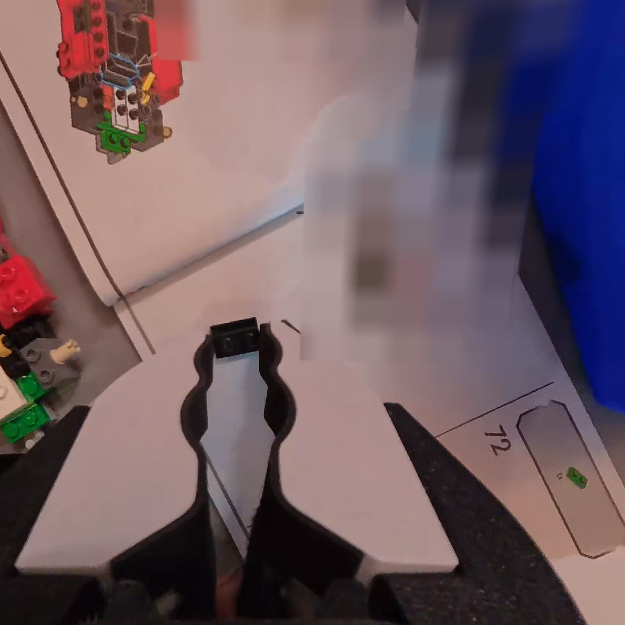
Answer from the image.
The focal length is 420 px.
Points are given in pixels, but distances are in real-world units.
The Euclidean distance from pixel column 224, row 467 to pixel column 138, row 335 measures 5.6 cm.
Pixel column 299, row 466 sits 7.7 cm from the camera.
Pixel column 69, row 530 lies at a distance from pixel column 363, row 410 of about 6.2 cm.
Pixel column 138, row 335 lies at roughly 14.1 cm from the camera.
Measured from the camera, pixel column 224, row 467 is 14.1 cm away.
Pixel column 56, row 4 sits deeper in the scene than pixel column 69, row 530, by 8.6 cm.
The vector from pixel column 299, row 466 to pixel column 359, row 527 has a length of 1.5 cm.
